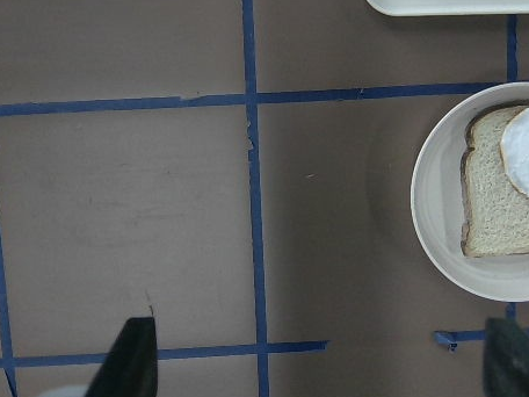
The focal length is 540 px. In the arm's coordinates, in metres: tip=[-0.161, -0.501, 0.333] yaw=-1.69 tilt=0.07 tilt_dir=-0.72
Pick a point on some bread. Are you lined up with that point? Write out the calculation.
Bread: pixel (507, 223)
Going straight down, the gripper lands at: (277, 179)
Error right in the image ≈ 0.207 m
Error up in the image ≈ -0.042 m
Image right, in the arm's axes = (cos(yaw), sin(yaw)) = (cos(-1.69), sin(-1.69)) = (-0.119, -0.993)
Image up, in the arm's axes = (-sin(yaw), cos(yaw)) = (0.993, -0.119)
Move = error right × image right + error up × image up = 0.207 × (-0.119, -0.993) + (-0.042) × (0.993, -0.119) = (-0.066, -0.201) m
Target = tip + move = (-0.161, -0.501) + (-0.066, -0.201) = (-0.227, -0.702) m
Length of the move = √((-0.066)² + (-0.201)²) = 0.212 m
Lined up (within 0.02 m)? 0.212 ≥ 0.02, so no
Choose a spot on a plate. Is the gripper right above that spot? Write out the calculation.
Plate: pixel (522, 278)
Going straight down, the gripper lands at: (277, 179)
Error right in the image ≈ 0.226 m
Error up in the image ≈ -0.096 m
Image right, in the arm's axes = (cos(yaw), sin(yaw)) = (cos(-1.69), sin(-1.69)) = (-0.119, -0.993)
Image up, in the arm's axes = (-sin(yaw), cos(yaw)) = (0.993, -0.119)
Move = error right × image right + error up × image up = 0.226 × (-0.119, -0.993) + (-0.096) × (0.993, -0.119) = (-0.122, -0.213) m
Target = tip + move = (-0.161, -0.501) + (-0.122, -0.213) = (-0.283, -0.714) m
Length of the move = √((-0.122)² + (-0.213)²) = 0.245 m
Lined up (within 0.02 m)? 0.245 ≥ 0.02, so no
